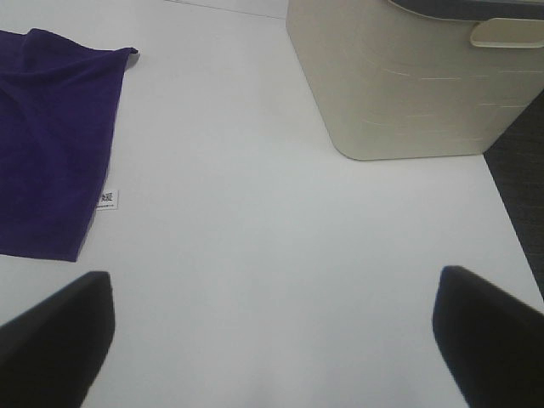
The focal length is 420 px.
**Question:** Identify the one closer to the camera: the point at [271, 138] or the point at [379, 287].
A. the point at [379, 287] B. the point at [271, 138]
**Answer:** A. the point at [379, 287]

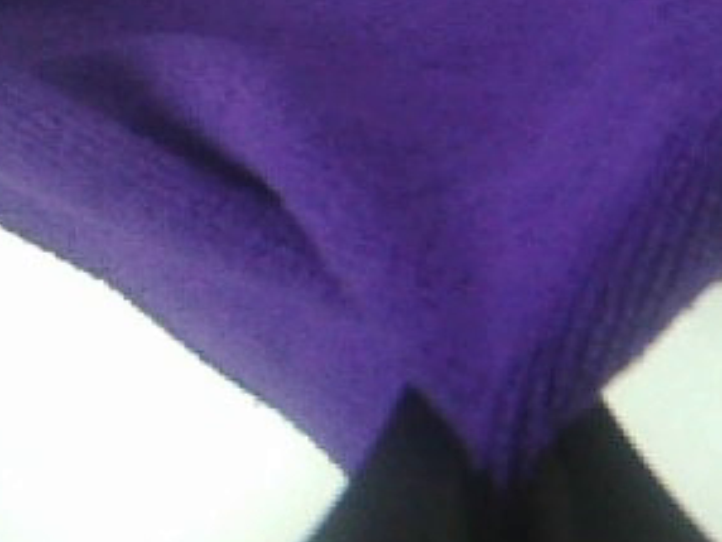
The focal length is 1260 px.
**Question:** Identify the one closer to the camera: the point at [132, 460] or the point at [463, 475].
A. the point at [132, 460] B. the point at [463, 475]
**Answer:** B. the point at [463, 475]

